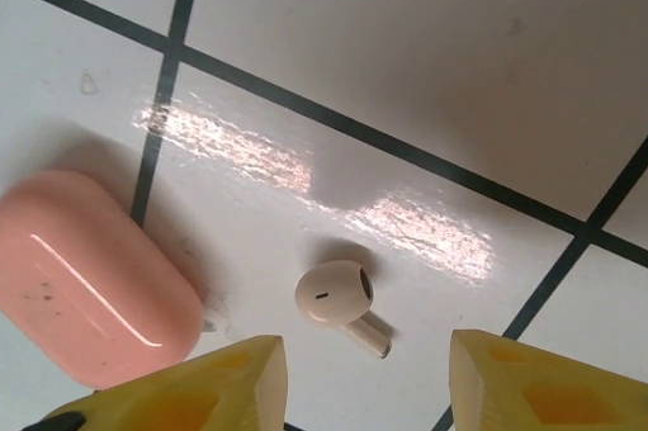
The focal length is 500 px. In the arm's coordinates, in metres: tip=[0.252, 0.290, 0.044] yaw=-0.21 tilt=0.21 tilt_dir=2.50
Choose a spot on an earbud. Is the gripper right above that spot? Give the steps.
Earbud: pixel (334, 295)
Spot straight below the gripper: (388, 265)
Offset right in the image ≈ -0.012 m
Offset up in the image ≈ -0.003 m
Image right, in the arm's axes = (cos(yaw), sin(yaw)) = (cos(-0.21), sin(-0.21)) = (0.978, -0.208)
Image up, in the arm's axes = (-sin(yaw), cos(yaw)) = (0.208, 0.978)
Move = offset right × image right + offset up × image up = -0.012 × (0.978, -0.208) + (-0.003) × (0.208, 0.978) = (-0.012, 0.000) m
New position = tip + move = (0.252, 0.290) + (-0.012, 0.000) = (0.240, 0.290) m
Length of the move = √((-0.012)² + 0.000²) = 0.012 m
Lined up (within 0.02 m)? 0.012 < 0.02, so yes
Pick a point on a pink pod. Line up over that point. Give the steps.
Pink pod: pixel (76, 276)
Spot straight below the gripper: (388, 265)
Offset right in the image ≈ -0.070 m
Offset up in the image ≈ 0.002 m
Image right, in the arm's axes = (cos(yaw), sin(yaw)) = (cos(-0.21), sin(-0.21)) = (0.978, -0.208)
Image up, in the arm's axes = (-sin(yaw), cos(yaw)) = (0.208, 0.978)
Move = offset right × image right + offset up × image up = -0.070 × (0.978, -0.208) + 0.002 × (0.208, 0.978) = (-0.068, 0.017) m
New position = tip + move = (0.252, 0.290) + (-0.068, 0.017) = (0.184, 0.307) m
Length of the move = √((-0.068)² + 0.017²) = 0.070 m
Lined up to begin with (within 0.02 m)? 0.070 ≥ 0.02, so no
